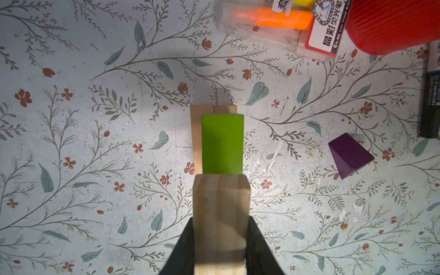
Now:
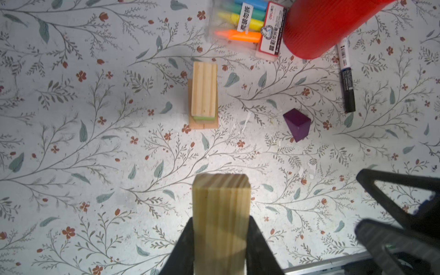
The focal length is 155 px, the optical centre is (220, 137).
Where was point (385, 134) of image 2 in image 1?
out of view
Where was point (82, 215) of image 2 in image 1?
[67, 274]
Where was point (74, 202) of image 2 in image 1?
[54, 262]
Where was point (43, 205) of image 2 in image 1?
[16, 267]
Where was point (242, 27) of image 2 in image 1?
[281, 4]
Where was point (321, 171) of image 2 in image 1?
[369, 213]
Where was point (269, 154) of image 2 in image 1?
[303, 195]
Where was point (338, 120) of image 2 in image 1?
[404, 148]
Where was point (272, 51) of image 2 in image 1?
[328, 47]
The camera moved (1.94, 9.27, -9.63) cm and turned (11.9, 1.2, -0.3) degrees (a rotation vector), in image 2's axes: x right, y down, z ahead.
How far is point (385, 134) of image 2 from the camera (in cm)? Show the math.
Match in image 1: out of view, so can't triangulate
Depth by eye: about 32.4 cm
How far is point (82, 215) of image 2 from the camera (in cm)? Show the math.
Match in image 1: (67, 274)
Lens distortion: small, but non-square pixels can throw off triangulation
Depth by eye: about 26.5 cm
